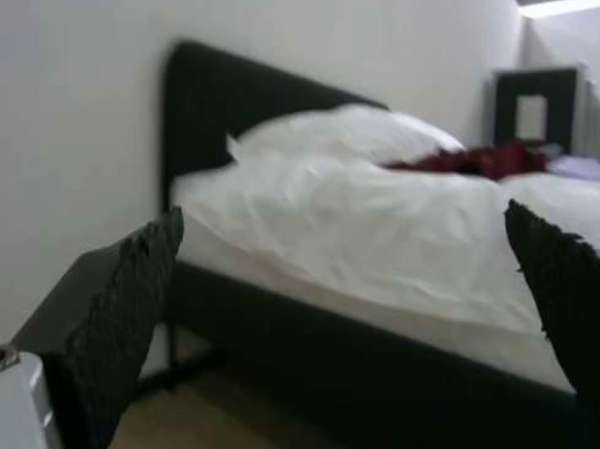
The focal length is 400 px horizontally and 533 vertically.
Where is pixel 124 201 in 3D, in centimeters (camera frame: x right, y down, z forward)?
(-48.0, -4.8, 111.1)

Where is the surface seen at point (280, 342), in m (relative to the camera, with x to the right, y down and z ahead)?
(-0.043, 0.201, 0.905)

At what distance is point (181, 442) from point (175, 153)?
0.603 meters

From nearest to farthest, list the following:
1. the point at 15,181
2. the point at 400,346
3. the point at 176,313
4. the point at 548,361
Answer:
the point at 548,361 → the point at 400,346 → the point at 15,181 → the point at 176,313

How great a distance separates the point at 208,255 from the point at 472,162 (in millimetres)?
670

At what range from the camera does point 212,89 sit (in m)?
1.242

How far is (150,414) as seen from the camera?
3.679 ft

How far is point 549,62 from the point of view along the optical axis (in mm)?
4416

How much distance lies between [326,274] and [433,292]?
21.8 centimetres

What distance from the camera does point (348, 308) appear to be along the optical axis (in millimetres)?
761

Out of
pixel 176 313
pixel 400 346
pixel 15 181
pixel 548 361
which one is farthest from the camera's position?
pixel 176 313

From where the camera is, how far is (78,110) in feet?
3.286

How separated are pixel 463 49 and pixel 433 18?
0.653 m

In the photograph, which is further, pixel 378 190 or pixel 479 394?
pixel 378 190

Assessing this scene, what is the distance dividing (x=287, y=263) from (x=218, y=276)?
0.841 feet

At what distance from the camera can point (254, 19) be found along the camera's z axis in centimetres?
140.4

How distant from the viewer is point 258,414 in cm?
113.1

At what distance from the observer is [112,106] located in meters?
1.064

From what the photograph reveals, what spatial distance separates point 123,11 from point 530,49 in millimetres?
4836

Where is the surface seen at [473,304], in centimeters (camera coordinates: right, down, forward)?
(26.7, 9.2, 60.1)

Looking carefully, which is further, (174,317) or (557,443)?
(174,317)

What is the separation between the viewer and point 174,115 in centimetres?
117.6

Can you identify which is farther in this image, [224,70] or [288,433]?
[224,70]
